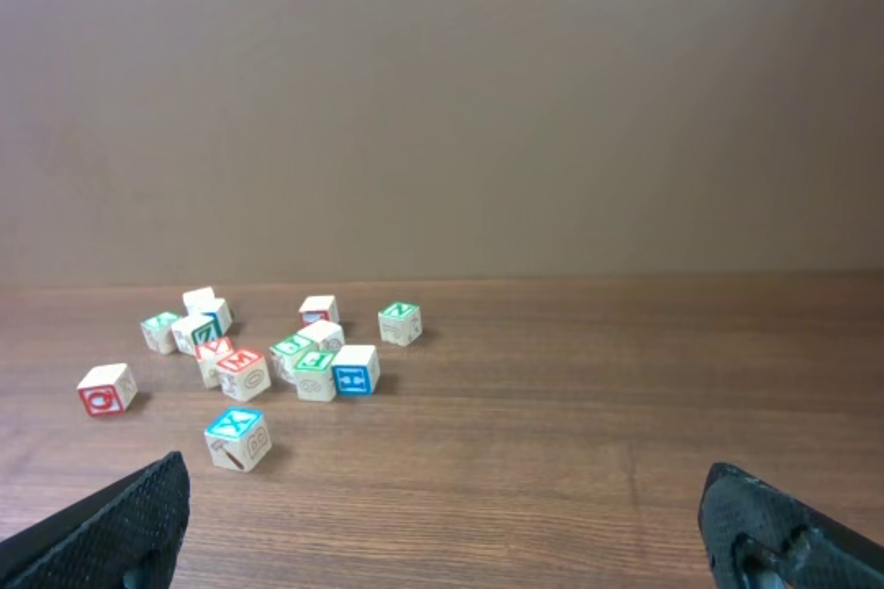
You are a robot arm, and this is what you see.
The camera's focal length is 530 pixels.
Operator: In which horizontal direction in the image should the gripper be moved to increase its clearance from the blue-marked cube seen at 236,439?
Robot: right
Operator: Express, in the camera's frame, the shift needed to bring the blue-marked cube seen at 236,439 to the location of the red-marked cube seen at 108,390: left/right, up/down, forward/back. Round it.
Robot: 14 cm left, then 2 cm up, then 8 cm forward
